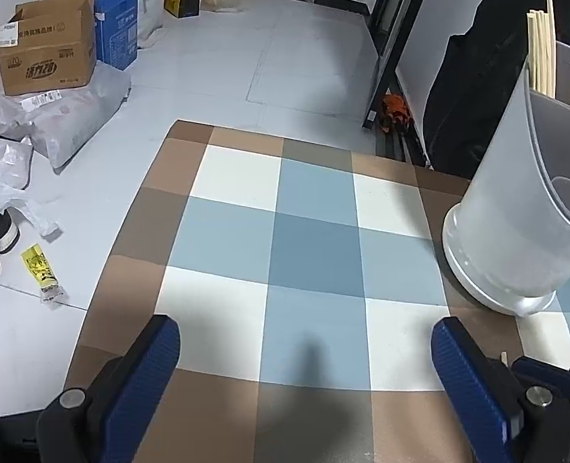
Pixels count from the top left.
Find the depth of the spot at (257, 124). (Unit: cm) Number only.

104.6

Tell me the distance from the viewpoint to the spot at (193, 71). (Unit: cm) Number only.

119.2

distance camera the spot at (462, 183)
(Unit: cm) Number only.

33.8

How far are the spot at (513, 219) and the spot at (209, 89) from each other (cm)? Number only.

111.3

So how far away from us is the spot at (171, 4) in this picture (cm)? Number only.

149.8

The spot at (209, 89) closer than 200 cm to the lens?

yes

